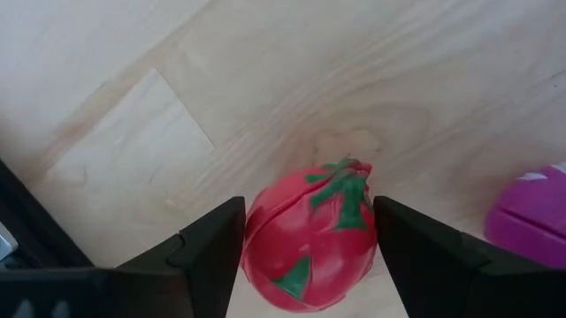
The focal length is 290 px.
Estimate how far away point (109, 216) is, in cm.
16.2
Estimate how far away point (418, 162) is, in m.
0.117
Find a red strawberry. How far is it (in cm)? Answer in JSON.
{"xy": [311, 233], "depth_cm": 8.8}
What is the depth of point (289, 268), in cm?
8.9
